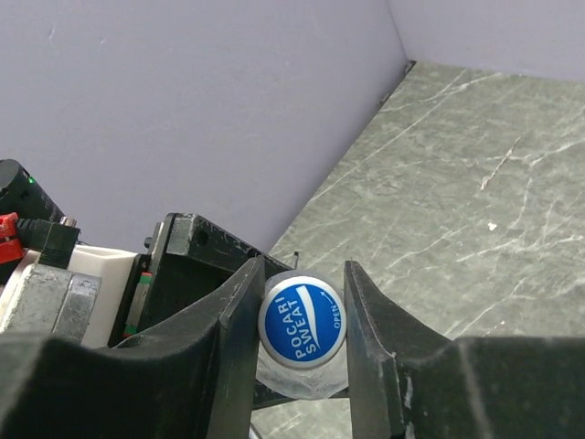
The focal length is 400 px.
1. I need to know whether the blue-and-white cap seen at (303, 308) is less than 1 cm from the hand's fingertips.
(A) Yes
(B) No
B
